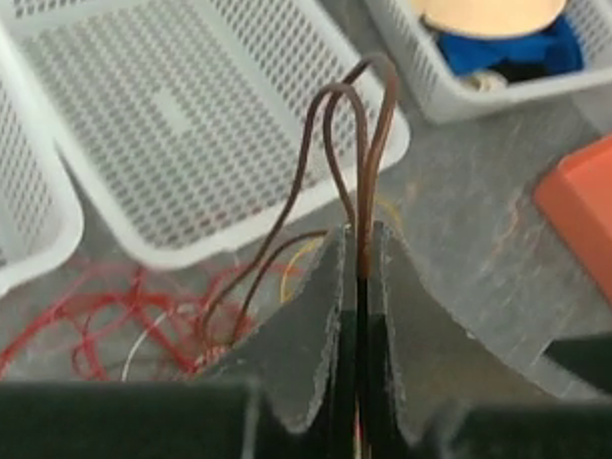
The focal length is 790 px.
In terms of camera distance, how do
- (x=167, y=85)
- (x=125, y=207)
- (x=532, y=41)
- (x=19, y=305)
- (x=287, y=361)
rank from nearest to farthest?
(x=287, y=361) → (x=19, y=305) → (x=125, y=207) → (x=167, y=85) → (x=532, y=41)

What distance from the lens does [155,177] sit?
69.5cm

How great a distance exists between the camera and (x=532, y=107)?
2.866 feet

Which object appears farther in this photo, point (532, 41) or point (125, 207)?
point (532, 41)

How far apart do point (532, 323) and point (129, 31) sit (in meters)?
0.477

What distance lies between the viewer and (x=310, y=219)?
0.727 metres

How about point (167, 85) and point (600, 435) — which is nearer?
point (600, 435)

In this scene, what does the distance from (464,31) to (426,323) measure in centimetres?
72.9

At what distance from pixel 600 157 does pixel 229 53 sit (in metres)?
0.427

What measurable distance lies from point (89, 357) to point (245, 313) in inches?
4.96

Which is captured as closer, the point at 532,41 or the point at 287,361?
the point at 287,361

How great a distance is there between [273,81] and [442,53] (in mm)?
176

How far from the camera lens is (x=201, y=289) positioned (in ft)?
2.192

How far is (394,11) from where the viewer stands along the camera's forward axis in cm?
76.0

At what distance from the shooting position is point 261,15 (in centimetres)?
75.0

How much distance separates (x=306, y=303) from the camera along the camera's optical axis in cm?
10.3

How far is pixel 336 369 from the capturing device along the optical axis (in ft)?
0.280

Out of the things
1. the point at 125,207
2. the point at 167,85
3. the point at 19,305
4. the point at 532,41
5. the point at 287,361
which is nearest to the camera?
the point at 287,361

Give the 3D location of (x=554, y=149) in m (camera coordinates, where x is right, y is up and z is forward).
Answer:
(0.277, 0.089, 0.852)

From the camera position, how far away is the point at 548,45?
814 millimetres

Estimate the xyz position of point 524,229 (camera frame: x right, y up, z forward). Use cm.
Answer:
(22.3, 0.0, 78.9)

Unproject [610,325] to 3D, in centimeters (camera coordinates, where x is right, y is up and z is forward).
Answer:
(30.1, -9.5, 76.4)

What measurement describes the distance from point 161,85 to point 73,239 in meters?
0.243
